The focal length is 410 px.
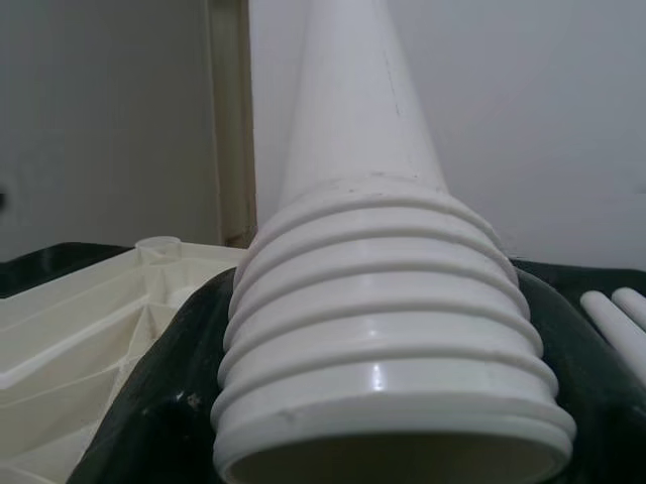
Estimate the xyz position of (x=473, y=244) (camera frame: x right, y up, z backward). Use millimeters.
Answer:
(22, -1, -61)

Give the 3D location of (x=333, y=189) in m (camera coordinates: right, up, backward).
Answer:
(0.001, 0.007, -0.063)

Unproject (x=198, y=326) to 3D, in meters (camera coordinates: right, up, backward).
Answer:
(-0.021, -0.015, -0.067)

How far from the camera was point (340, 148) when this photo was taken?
7.0 centimetres

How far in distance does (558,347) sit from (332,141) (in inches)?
1.97

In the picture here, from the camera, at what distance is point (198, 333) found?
2.59 inches

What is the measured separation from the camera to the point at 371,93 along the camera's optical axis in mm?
81

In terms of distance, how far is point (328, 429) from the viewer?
5.4cm

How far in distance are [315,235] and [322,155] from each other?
0.061 ft

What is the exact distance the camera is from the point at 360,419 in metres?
0.053

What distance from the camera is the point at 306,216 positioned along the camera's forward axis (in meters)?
0.061

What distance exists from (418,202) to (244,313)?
3.0cm

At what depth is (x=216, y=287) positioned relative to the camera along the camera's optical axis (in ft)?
0.242

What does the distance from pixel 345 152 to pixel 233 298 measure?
0.031 metres

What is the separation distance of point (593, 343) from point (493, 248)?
0.022 m

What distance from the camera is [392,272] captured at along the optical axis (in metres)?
0.057

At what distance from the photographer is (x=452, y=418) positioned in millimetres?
53

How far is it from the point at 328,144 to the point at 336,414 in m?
0.044
